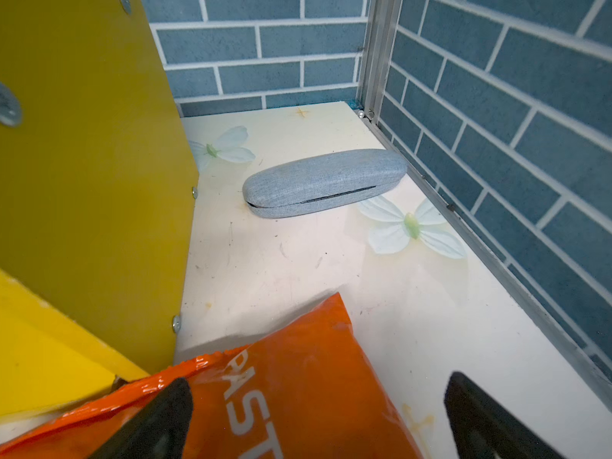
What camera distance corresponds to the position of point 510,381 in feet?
0.519

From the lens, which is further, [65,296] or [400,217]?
[400,217]

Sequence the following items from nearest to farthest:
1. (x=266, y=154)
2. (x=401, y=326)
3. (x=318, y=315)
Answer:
(x=318, y=315) < (x=401, y=326) < (x=266, y=154)

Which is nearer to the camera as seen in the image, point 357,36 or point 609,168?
point 609,168

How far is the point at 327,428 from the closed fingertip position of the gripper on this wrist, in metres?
0.027

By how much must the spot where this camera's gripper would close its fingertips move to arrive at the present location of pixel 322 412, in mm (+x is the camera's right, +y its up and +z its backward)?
(5, -20, -16)

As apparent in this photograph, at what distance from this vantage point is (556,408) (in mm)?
149

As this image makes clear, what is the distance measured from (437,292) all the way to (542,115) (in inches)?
6.61

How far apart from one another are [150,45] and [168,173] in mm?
84

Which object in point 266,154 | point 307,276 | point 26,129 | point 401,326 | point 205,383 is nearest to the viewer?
point 26,129

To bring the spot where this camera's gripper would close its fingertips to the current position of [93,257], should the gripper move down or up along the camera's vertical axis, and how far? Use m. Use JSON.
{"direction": "up", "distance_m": 0.043}

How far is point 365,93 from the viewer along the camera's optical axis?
0.425 metres

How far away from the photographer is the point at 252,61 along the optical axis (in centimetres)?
37.8

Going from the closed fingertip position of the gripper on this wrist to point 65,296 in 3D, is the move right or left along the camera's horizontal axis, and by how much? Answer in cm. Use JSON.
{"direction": "left", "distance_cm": 8.2}

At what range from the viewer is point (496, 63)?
244 millimetres

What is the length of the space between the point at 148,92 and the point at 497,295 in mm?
287

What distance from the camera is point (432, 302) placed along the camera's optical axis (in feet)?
0.636

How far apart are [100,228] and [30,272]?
0.109 ft

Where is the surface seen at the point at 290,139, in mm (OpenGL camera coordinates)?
(-18, 106, -332)

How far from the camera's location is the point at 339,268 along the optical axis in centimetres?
20.9

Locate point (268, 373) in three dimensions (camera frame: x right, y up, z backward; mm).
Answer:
(-17, -63, -119)

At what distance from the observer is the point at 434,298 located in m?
0.196

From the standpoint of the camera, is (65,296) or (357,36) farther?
(357,36)

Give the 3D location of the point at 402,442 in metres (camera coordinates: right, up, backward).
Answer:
(0.040, -0.083, -0.103)

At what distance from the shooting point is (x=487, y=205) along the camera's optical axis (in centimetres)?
28.2

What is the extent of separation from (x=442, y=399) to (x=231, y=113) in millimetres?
382

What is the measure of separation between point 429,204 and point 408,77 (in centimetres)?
20.2
